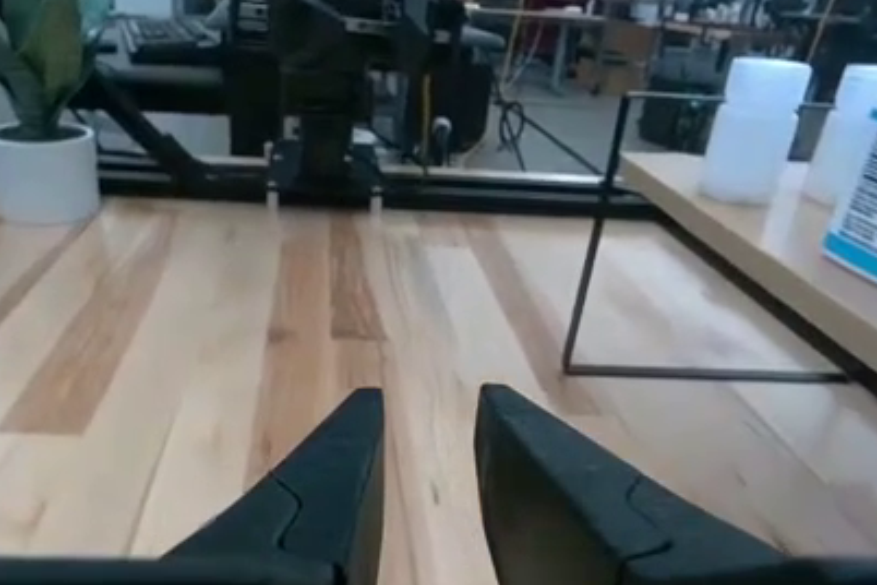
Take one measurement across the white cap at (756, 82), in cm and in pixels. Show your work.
True span ~ 3.5 cm
Edges: (726, 79), (806, 89)
Apparent span = sqrt((806 - 726)**2 + (89 - 79)**2) = 81 px
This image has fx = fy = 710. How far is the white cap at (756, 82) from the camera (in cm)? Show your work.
Distance = focal length * true span / apparent span = 710 * 3.5 / 81 = 30.7 cm
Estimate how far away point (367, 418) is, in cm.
9.2
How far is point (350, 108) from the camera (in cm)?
70.2
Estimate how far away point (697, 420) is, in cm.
39.8
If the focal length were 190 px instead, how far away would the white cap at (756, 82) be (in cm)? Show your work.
Distance = focal length * true span / apparent span = 190 * 3.5 / 81 = 8.2 cm
